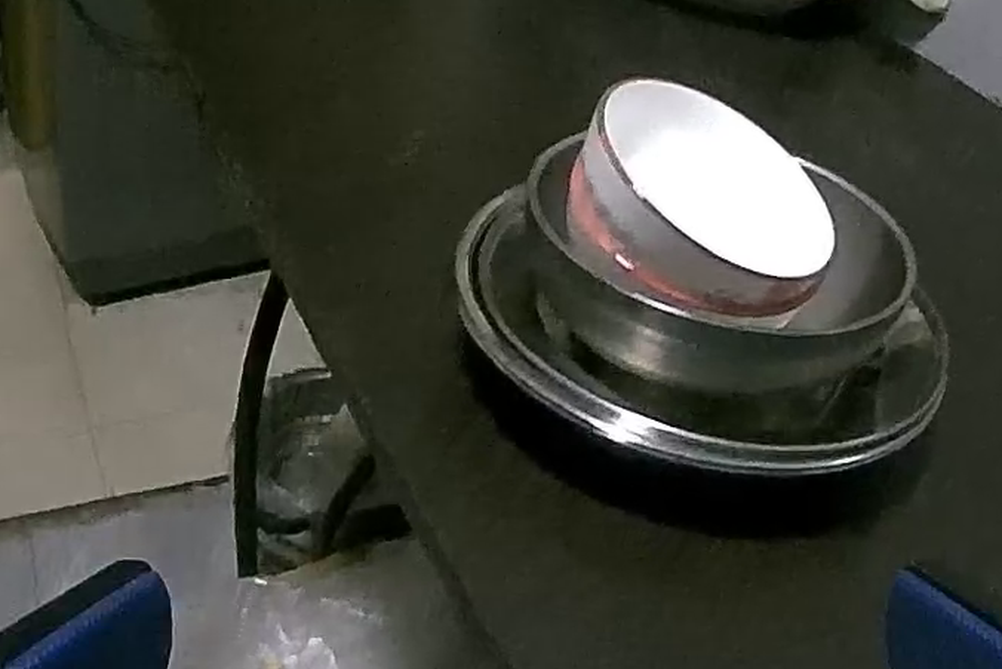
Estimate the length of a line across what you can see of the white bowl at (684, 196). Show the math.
Actual size ≈ 8.7 cm
Edges: (583, 146), (827, 268)
Size in the image = sqrt((827 - 583)^2 + (268 - 146)^2) = 273 px
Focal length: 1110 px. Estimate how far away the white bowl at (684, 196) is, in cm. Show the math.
Depth = focal length * actual size / size in the image = 1110 * 8.7 / 273 = 35.4 cm
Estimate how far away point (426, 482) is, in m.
0.323
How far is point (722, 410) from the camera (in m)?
0.323
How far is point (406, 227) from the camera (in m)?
0.441
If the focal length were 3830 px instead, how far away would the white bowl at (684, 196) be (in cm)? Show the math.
Depth = focal length * actual size / size in the image = 3830 * 8.7 / 273 = 122.1 cm
